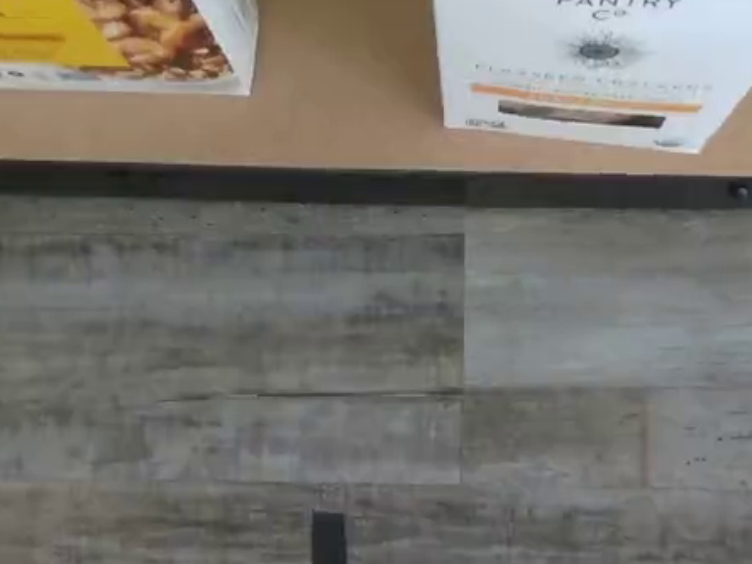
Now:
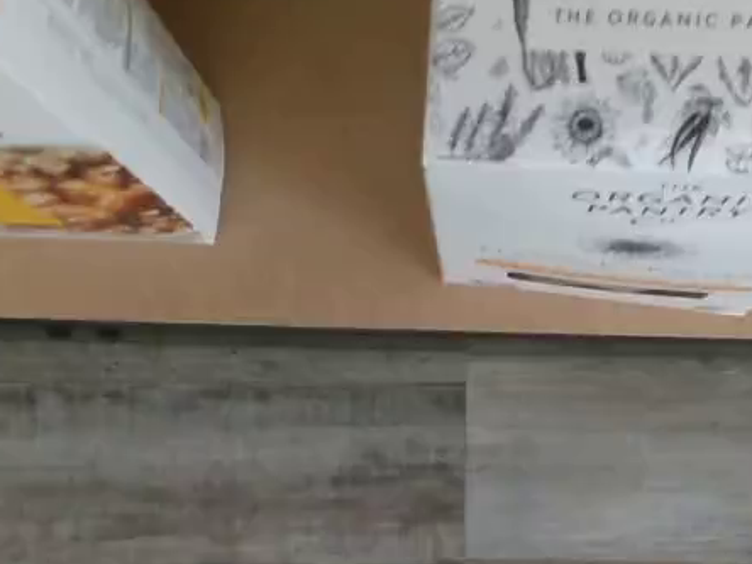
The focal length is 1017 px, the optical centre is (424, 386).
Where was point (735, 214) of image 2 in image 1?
[671, 3]
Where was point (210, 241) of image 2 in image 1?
[246, 93]
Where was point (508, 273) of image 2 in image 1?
[499, 104]
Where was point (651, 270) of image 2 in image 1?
[614, 83]
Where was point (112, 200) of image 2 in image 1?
[173, 34]
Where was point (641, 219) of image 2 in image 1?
[600, 11]
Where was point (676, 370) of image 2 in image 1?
[647, 221]
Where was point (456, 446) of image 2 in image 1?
[456, 288]
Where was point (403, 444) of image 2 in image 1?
[410, 287]
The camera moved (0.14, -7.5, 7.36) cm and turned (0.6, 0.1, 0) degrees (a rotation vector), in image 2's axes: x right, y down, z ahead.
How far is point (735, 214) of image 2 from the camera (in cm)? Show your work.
In image 1: (671, 3)
Lens distortion: small
Without the rotation = (671, 3) rotated by (-0.6, -0.1, 0) degrees = (668, 15)
Shift in y = 15 − 214 = -199 px
Pixels from centre = 15 − 386 = -371 px
Depth = (focal length × move down − pixels from centre × move ahead) ÷ shift = (1017 × (-7.5) − (-371) × 7.36) ÷ (-199) = (-7627.5 − (-2730.56)) ÷ (-199) = -4896.94 ÷ (-199) = 24.6 cm
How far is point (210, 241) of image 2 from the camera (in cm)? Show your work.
In image 1: (246, 93)
Lens distortion: small
Without the rotation = (246, 93) rotated by (-0.6, -0.1, 0) degrees = (245, 104)
Shift in y = 104 − 241 = -137 px
Pixels from centre = 104 − 386 = -282 px
Depth = (focal length × move down − pixels from centre × move ahead) ÷ shift = (1017 × (-7.5) − (-282) × 7.36) ÷ (-137) = (-7627.5 − (-2075.52)) ÷ (-137) = -5551.98 ÷ (-137) = 40.5 cm
